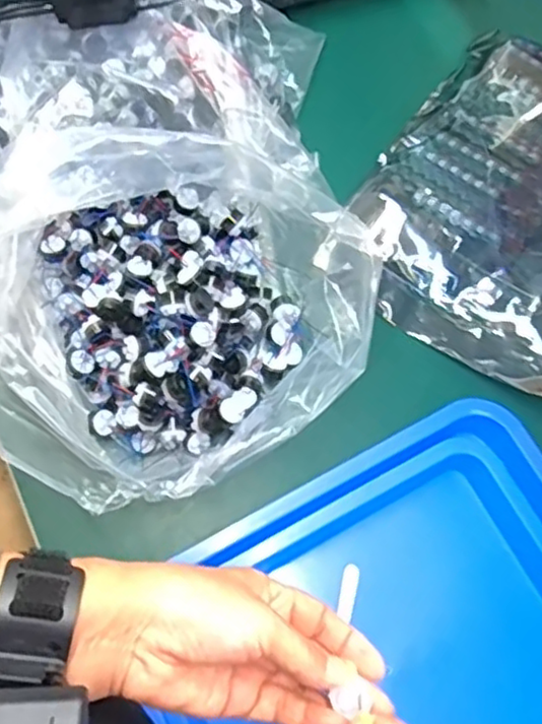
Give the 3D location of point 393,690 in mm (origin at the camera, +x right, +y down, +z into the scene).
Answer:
(95, 259, 547)

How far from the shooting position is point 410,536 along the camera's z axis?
0.586 m

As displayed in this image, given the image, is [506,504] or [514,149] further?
[514,149]

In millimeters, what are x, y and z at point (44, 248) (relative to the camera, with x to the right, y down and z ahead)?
(-197, -99, 566)

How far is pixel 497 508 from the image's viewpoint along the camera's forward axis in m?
0.594

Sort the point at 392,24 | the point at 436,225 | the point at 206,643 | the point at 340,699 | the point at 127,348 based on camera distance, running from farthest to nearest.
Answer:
the point at 392,24, the point at 436,225, the point at 127,348, the point at 340,699, the point at 206,643

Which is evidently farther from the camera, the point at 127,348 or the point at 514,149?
the point at 514,149

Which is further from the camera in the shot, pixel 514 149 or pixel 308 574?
pixel 514 149

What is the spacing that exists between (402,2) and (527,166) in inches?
11.25

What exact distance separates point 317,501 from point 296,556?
0.050 meters

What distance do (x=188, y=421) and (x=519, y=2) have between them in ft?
2.169

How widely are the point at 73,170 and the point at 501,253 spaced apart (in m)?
0.411

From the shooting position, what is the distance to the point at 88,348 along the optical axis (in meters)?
0.562

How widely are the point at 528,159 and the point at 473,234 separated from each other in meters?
0.091

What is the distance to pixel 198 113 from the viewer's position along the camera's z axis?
1.930ft

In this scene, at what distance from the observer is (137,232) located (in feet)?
1.922

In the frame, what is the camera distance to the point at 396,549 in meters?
0.582

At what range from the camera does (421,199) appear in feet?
2.231

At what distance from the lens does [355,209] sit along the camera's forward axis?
661mm

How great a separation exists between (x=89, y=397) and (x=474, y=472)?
13.27 inches

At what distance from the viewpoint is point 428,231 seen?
0.637 m

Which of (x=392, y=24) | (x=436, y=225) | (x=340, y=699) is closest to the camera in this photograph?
(x=340, y=699)

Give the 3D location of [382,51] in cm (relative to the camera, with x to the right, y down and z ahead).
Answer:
(13.8, -39.1, 84.2)
